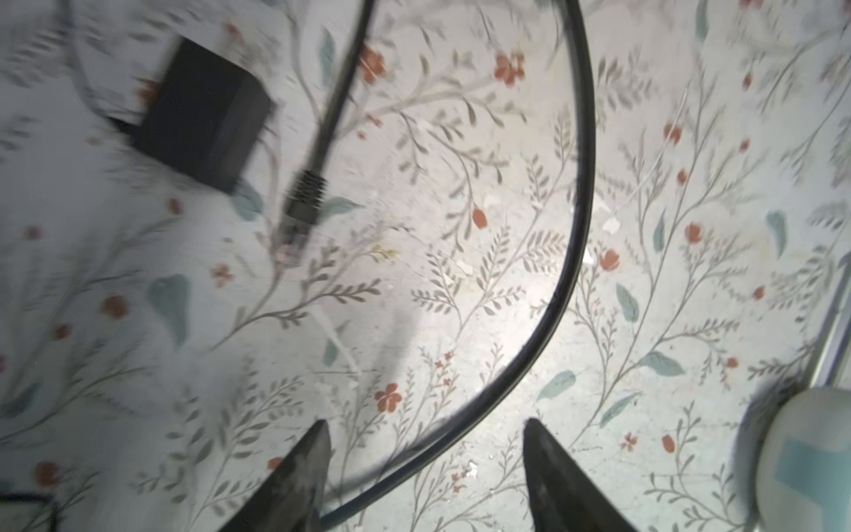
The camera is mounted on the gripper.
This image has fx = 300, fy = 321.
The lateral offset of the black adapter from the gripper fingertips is 91 mm left.
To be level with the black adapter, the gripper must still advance 73 mm.
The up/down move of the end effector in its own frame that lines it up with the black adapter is 80 mm up.
